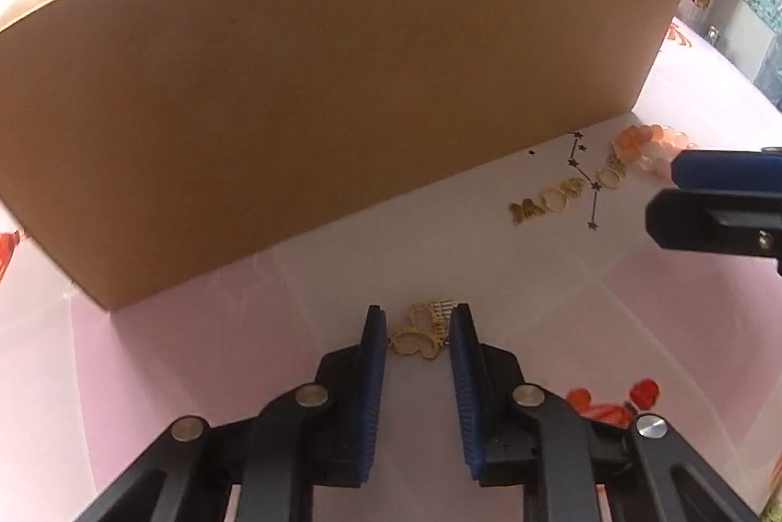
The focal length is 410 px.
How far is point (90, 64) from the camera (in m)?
0.064
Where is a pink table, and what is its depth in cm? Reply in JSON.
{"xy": [161, 405], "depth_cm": 10.9}
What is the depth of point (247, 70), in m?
0.090
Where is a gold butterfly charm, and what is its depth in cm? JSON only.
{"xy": [421, 339], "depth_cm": 13.1}
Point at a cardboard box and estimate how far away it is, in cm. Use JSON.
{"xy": [306, 88], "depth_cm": 10.4}
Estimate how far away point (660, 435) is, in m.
0.061
